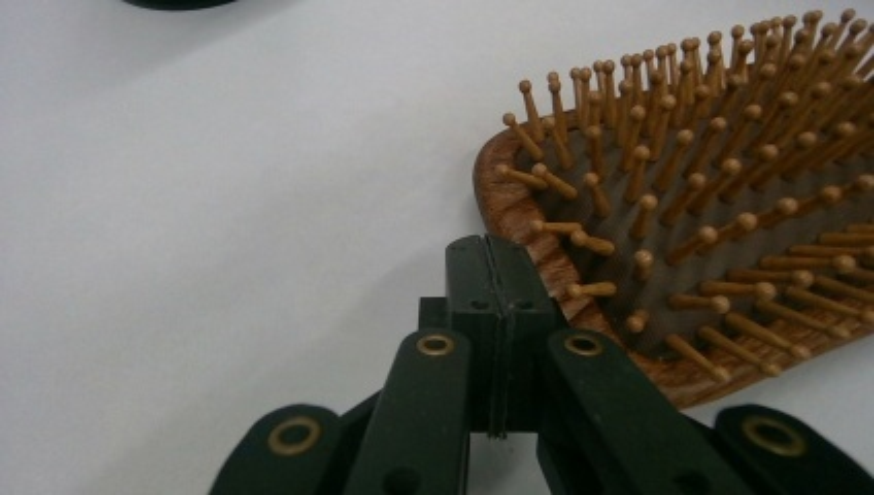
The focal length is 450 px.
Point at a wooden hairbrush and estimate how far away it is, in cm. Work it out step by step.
Position in the image: (681, 190)
Opposite edges: (658, 48), (743, 386)
Apparent size = √((743 - 658)² + (386 - 48)²) = 349 px
Actual size ≈ 7.7 cm
Distance from the camera = focal length × actual size / apparent size = 450 × 7.7 / 349 = 9.9 cm
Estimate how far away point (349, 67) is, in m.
0.16
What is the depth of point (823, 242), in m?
0.09
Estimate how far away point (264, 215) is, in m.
0.13
